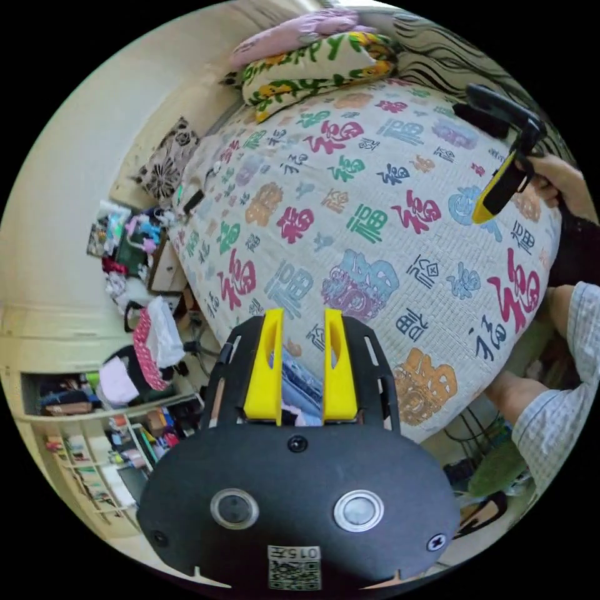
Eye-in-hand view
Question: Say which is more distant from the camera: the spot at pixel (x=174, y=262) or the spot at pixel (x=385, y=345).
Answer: spot at pixel (x=174, y=262)

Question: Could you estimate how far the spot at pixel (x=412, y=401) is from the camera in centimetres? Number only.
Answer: 39.1

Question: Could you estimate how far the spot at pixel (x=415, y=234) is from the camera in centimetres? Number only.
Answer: 40.1

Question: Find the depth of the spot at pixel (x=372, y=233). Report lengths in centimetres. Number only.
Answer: 46.1

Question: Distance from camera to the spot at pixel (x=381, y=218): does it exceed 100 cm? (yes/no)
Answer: No.

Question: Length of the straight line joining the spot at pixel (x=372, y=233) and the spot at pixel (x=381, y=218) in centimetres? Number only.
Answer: 5.7

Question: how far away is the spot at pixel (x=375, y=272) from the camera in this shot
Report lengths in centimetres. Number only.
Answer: 45.5

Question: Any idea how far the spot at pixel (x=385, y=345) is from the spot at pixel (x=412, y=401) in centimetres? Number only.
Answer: 18.5

